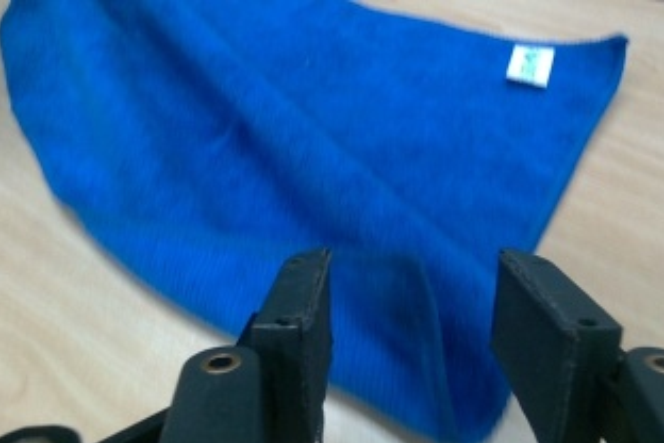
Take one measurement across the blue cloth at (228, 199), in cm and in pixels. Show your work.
Real size ≈ 21.2 cm
Opposite edges: (45, 176), (537, 240)
Size in pixels = √((537 − 45)² + (240 − 176)²) = 496 px
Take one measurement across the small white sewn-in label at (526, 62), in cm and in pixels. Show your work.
Real size ≈ 1.9 cm
Opposite edges: (512, 59), (549, 68)
Size in pixels = √((549 − 512)² + (68 − 59)²) = 38 px
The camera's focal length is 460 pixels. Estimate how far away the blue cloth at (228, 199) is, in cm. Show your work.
Depth = focal length × real size ÷ size in pixels = 460 × 21.2 ÷ 496 = 19.7 cm
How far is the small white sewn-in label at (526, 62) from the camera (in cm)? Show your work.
Depth = focal length × real size ÷ size in pixels = 460 × 1.9 ÷ 38 = 23.0 cm
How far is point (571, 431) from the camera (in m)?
0.073
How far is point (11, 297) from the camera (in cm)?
17.0
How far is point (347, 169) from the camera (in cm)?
18.1
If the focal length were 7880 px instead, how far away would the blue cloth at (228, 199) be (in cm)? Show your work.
Depth = focal length × real size ÷ size in pixels = 7880 × 21.2 ÷ 496 = 336.8 cm
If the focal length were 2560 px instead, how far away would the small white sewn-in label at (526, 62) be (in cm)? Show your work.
Depth = focal length × real size ÷ size in pixels = 2560 × 1.9 ÷ 38 = 128.0 cm
